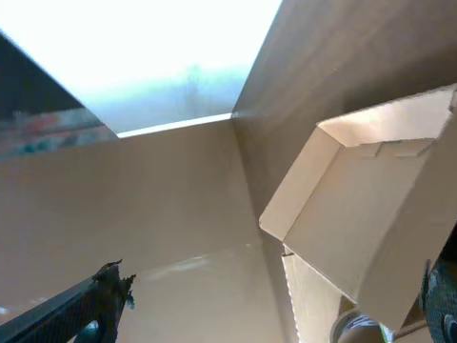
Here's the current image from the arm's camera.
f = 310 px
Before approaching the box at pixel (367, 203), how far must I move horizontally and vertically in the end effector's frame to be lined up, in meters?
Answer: Shift 0.075 meters to the right and 0.058 meters down.
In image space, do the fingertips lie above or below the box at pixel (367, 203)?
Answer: The fingertips appear below the box at pixel (367, 203) in the picture.
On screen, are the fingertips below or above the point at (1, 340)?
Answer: In the photo, the fingertips are above the point at (1, 340).
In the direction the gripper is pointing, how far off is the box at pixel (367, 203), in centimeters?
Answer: Roughly 14.7 centimeters ahead of the tips.
